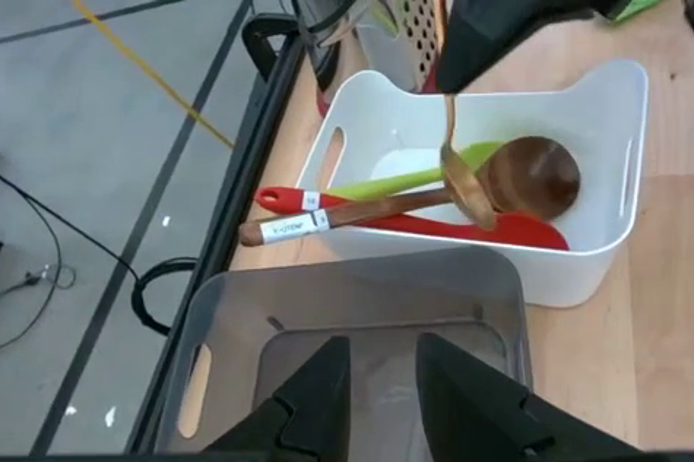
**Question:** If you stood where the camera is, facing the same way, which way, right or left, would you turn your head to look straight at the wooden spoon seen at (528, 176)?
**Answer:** right

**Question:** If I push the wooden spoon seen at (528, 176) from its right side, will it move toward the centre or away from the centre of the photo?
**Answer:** toward the centre

